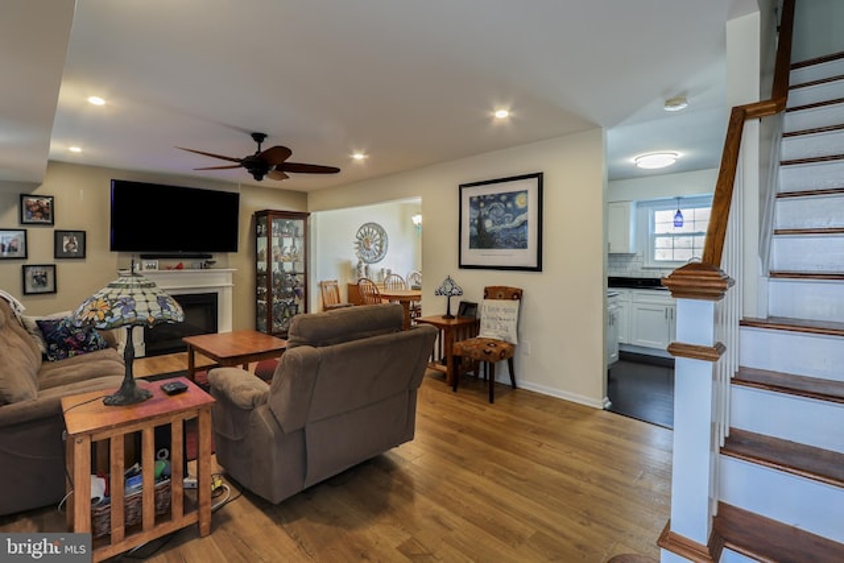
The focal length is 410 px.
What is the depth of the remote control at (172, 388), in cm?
209.8
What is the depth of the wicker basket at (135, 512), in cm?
181.4
